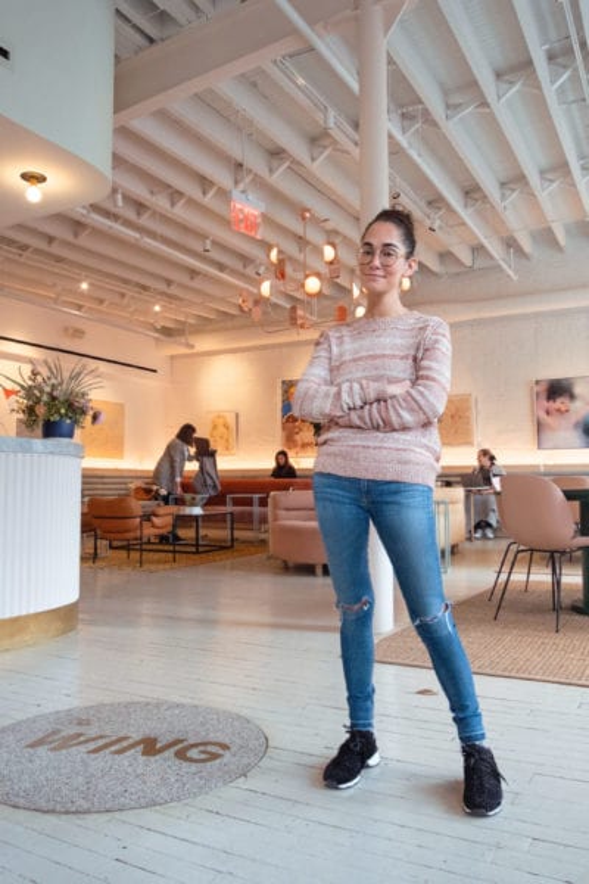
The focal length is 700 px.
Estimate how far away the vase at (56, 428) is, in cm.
418.4
